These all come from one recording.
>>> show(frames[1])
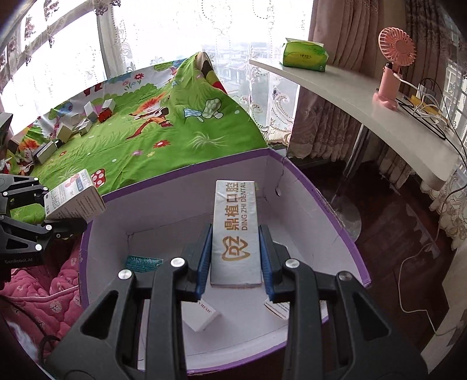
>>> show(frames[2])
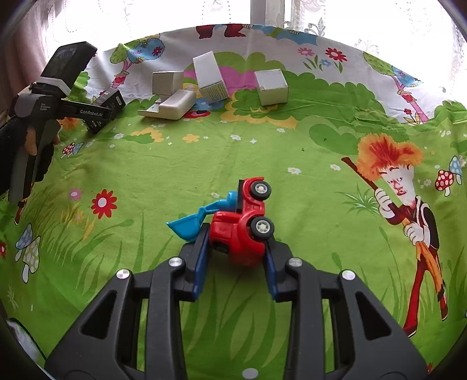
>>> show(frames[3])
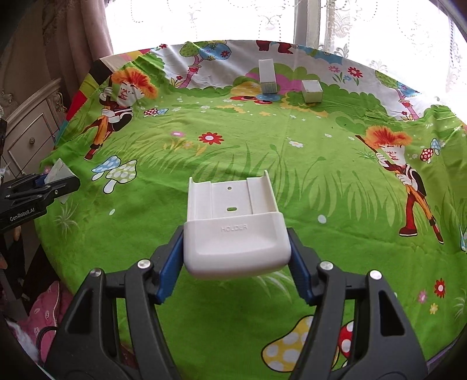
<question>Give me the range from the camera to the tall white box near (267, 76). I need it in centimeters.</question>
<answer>35.1</answer>
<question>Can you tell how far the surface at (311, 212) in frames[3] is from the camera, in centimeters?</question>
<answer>17.0</answer>
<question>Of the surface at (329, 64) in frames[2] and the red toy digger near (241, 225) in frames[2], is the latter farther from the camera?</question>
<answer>No.</answer>
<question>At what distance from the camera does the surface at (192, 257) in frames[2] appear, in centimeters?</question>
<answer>7.7</answer>
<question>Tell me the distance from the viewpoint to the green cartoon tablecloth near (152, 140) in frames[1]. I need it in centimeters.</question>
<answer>33.6</answer>
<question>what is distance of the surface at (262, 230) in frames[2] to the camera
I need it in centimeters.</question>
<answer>8.7</answer>
